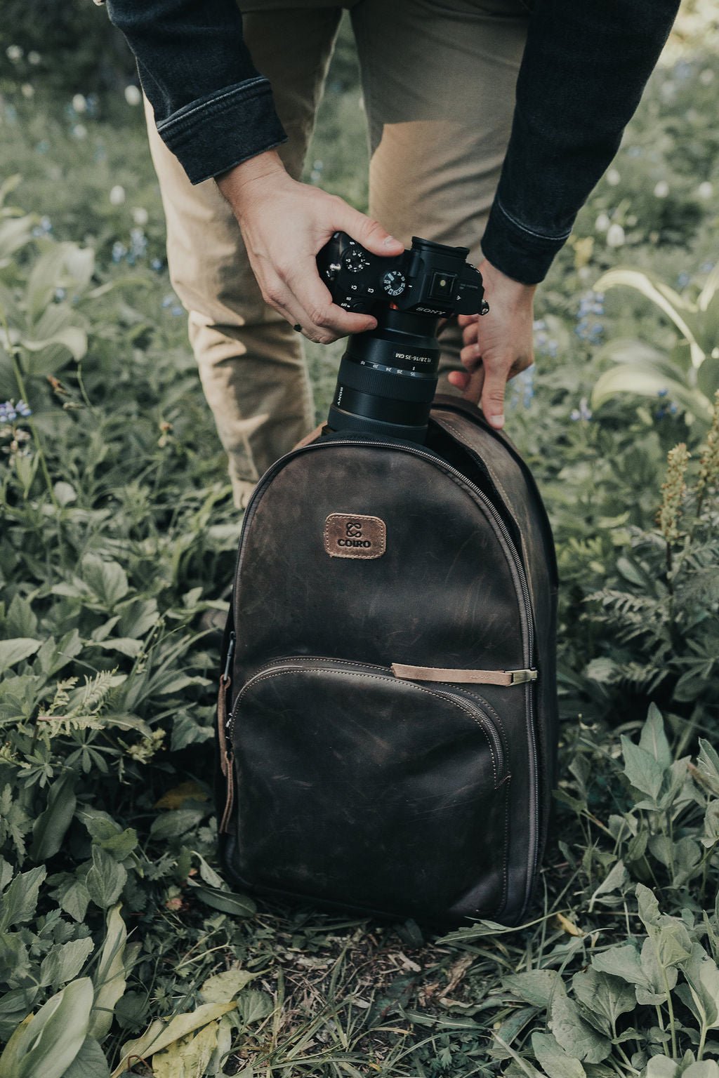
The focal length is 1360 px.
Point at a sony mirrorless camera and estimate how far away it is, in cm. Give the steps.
Location: (399, 331)
Edges: (376, 432), (414, 236)
Apparent size = √((414 - 376)² + (432 - 236)²) = 200 px
Real size ≈ 16.6 cm
Depth = focal length · real size / apparent size = 1360 · 16.6 / 200 = 112.9 cm
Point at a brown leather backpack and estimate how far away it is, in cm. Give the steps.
Location: (394, 677)
Edges: (376, 914), (441, 397)
Apparent size = √((441 - 376)² + (914 - 397)²) = 521 px
Real size ≈ 44.4 cm
Depth = focal length · real size / apparent size = 1360 · 44.4 / 521 = 115.9 cm
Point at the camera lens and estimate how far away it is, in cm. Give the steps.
Location: (388, 378)
Edges: (364, 432), (417, 315)
Apparent size = √((417 - 364)² + (432 - 315)²) = 128 px
Real size ≈ 10.8 cm
Depth = focal length · real size / apparent size = 1360 · 10.8 / 128 = 114.8 cm
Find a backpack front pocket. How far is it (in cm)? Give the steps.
Location: (368, 790)
Edges: (229, 721), (505, 862)
Apparent size = √((505 - 229)² + (862 - 721)²) = 310 px
Real size ≈ 26.7 cm
Depth = focal length · real size / apparent size = 1360 · 26.7 / 310 = 117.1 cm
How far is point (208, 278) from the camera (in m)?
1.381
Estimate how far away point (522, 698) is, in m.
1.143
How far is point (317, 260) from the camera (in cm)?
112.0
